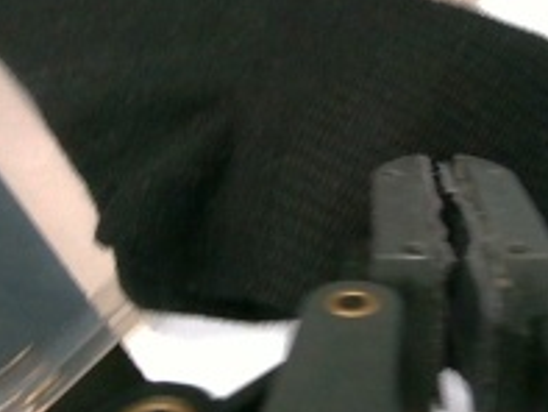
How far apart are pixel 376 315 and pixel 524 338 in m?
0.02

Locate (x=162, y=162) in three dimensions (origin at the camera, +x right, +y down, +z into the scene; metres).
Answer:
(-0.023, -0.009, 0.133)

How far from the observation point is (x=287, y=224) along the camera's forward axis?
0.377 feet

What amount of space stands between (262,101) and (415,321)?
0.245ft

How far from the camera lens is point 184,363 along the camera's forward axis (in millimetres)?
128

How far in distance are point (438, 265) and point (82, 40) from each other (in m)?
0.14

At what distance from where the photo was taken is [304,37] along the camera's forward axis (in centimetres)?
14.5

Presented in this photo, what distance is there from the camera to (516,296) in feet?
0.24

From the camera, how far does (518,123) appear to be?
0.11 meters

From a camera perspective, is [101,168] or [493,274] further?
[101,168]

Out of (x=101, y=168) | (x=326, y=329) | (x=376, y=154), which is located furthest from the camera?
(x=101, y=168)

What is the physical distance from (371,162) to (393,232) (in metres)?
0.03

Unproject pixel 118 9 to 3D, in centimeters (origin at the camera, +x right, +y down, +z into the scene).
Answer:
(-4.5, -5.8, 18.5)

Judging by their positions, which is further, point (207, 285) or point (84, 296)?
point (84, 296)

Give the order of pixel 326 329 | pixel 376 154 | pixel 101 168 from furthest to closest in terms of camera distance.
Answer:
pixel 101 168 → pixel 376 154 → pixel 326 329

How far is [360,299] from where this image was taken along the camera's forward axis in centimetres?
7.2

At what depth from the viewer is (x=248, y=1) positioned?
0.17 meters

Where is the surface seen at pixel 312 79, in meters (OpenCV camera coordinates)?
(0.009, -0.028, 0.132)

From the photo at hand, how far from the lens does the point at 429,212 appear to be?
87mm

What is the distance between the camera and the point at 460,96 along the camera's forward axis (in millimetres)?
110

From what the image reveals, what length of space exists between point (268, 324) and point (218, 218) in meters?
0.02

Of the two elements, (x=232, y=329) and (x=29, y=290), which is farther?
(x=29, y=290)

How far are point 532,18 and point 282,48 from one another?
6.5 cm
